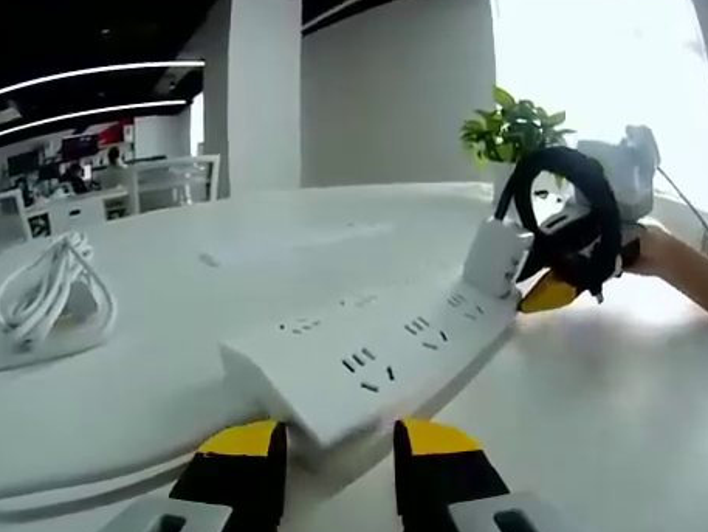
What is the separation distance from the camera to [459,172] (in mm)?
2371

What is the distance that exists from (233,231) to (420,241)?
0.280 m

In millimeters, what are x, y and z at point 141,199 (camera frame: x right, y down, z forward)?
(-916, -293, 1191)

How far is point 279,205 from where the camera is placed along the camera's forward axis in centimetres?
71.4

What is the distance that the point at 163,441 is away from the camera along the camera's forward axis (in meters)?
0.113

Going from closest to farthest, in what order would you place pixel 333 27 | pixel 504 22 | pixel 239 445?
pixel 239 445 < pixel 504 22 < pixel 333 27

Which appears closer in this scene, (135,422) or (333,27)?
(135,422)

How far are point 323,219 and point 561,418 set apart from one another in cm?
48.5

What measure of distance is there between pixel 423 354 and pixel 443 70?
2.683 metres

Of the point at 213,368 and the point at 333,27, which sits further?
the point at 333,27

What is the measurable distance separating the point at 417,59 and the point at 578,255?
2.768m

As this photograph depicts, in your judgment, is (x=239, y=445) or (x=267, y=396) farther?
(x=267, y=396)

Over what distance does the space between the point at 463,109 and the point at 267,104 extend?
1.555 meters

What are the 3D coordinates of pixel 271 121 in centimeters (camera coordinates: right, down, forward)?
(-66.2, -118.8, 246.2)

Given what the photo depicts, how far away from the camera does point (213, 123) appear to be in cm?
235.7

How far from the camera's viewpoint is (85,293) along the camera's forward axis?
0.188m

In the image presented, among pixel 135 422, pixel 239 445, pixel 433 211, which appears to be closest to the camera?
pixel 239 445

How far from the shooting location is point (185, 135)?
4.953m

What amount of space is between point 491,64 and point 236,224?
2.316m

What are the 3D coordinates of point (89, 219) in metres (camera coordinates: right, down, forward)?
(-1.587, -0.285, 1.490)

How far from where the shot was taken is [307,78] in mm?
3347

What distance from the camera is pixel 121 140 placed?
14.081 ft

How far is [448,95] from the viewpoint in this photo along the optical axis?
2249 millimetres
